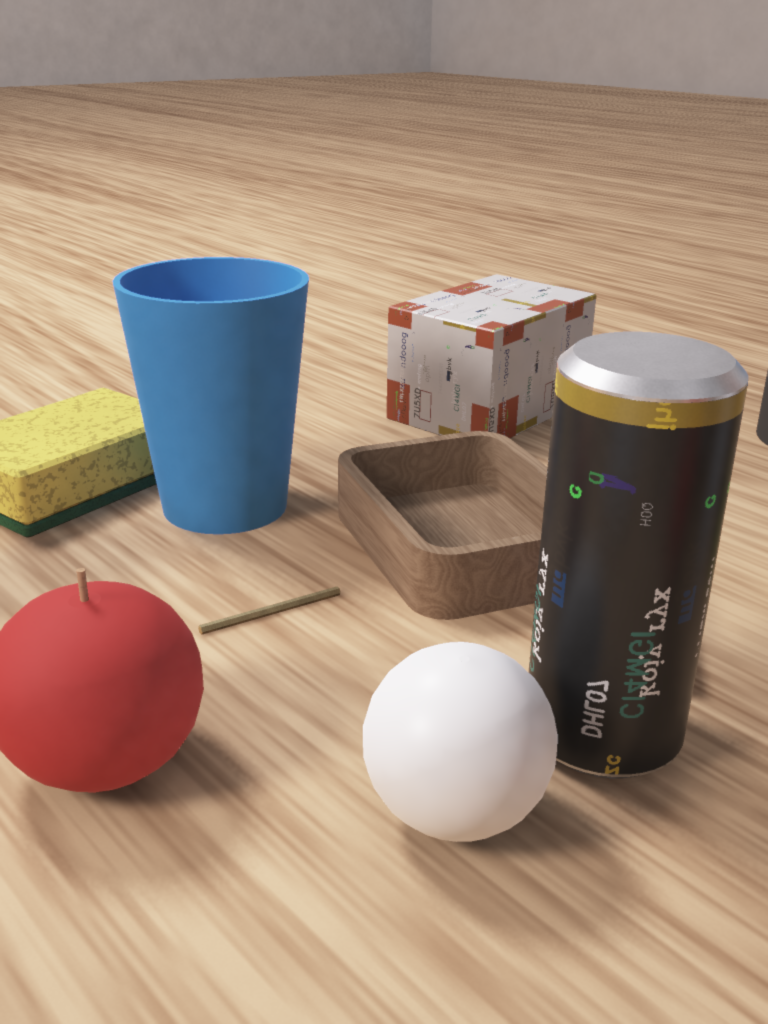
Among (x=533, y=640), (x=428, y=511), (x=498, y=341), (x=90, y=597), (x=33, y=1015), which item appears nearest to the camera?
(x=33, y=1015)

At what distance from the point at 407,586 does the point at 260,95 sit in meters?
2.618

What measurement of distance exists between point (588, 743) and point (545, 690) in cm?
2.1

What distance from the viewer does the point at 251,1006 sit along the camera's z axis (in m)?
0.254

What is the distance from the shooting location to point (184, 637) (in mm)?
316

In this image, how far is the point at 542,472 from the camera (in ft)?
1.558

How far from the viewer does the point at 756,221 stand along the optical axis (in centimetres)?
121.5

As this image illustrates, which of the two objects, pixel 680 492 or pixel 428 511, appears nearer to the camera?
pixel 680 492

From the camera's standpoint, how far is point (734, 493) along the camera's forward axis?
529 millimetres

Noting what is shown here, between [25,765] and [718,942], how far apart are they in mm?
198

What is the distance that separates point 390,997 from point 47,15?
3.183 m

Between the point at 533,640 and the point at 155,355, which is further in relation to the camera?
the point at 155,355

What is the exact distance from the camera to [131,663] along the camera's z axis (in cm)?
29.6

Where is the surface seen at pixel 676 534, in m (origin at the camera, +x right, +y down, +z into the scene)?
(0.082, 0.006, 0.289)

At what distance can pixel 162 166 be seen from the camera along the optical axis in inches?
60.73

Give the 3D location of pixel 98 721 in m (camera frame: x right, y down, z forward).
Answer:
(-0.080, 0.059, 0.290)

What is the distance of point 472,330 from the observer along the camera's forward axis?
55.3cm
